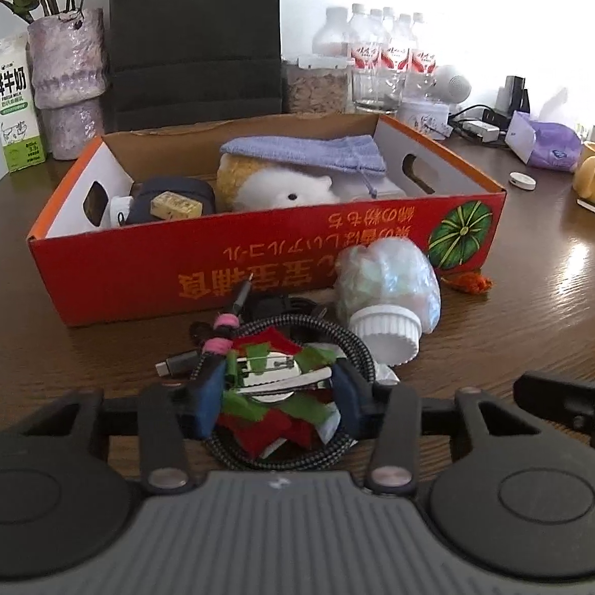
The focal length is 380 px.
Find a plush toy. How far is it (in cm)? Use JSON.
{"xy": [249, 183], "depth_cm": 30.6}
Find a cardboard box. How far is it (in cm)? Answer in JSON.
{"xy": [98, 270], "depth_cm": 20.9}
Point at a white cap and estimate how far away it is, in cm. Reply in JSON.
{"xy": [388, 330], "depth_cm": 18.4}
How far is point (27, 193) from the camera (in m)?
0.436
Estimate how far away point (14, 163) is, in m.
0.513
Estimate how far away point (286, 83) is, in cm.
54.2
